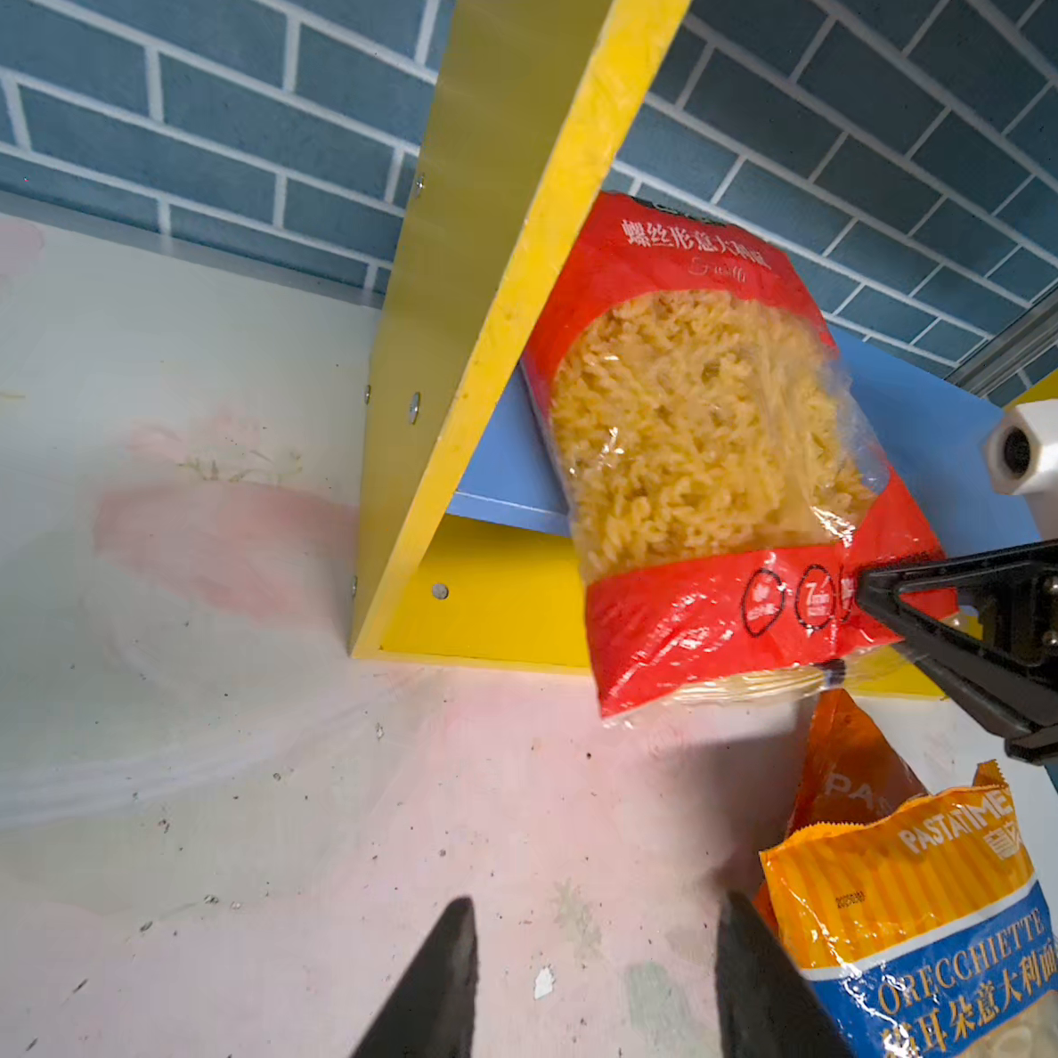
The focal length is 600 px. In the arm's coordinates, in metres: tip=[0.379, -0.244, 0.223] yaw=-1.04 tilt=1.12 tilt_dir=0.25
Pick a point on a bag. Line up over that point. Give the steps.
Bag: at (737, 495)
Spot straight below the gripper: (332, 969)
Gap right in the image ≈ 0.077 m
Gap up in the image ≈ 0.132 m
Image right, in the arm's axes = (cos(yaw), sin(yaw)) = (cos(-1.04), sin(-1.04)) = (0.506, -0.862)
Image up, in the arm's axes = (-sin(yaw), cos(yaw)) = (0.862, 0.506)
Move = gap right * image right + gap up * image up = 0.077 * (0.506, -0.862) + 0.132 * (0.862, 0.506) = (0.153, 0.000) m
Target = tip + move = (0.379, -0.244) + (0.153, 0.000) = (0.532, -0.244) m
Distance to move = sqrt(0.153^2 + 0.000^2) = 0.153 m
Lined up before the move (within 0.02 m)? 0.153 >= 0.02, so no
